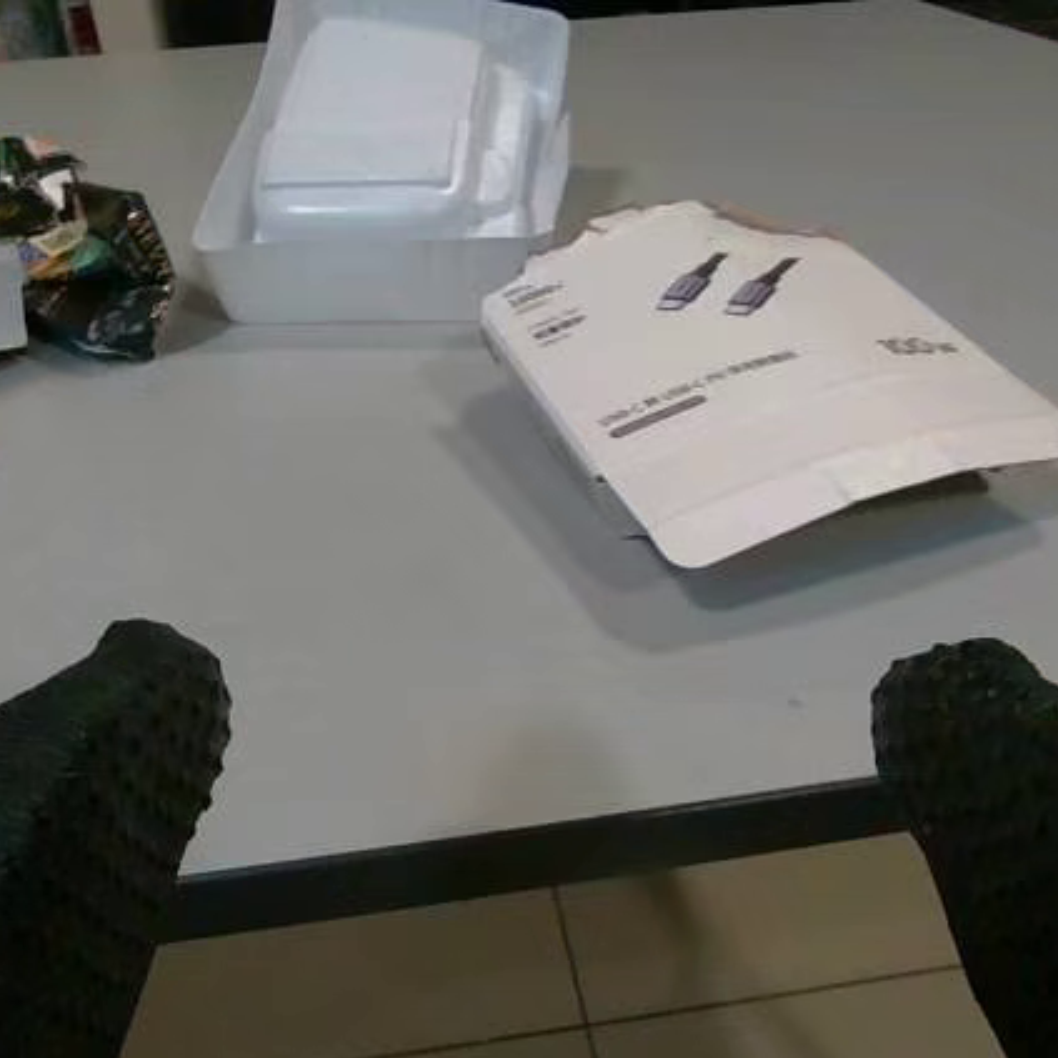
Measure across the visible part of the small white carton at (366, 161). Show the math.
Actual span: about 10.8 cm
Edges: (223, 161), (566, 161)
Apparent span = 566 - 223 = 343 px
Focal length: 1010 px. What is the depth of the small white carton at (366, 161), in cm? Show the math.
Distance = focal length * actual span / apparent span = 1010 * 10.8 / 343 = 31.8 cm
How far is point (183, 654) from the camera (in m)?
0.09
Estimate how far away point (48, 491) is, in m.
0.24
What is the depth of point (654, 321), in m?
0.24
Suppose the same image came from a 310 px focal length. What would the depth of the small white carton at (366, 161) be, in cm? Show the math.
Distance = focal length * actual span / apparent span = 310 * 10.8 / 343 = 9.8 cm
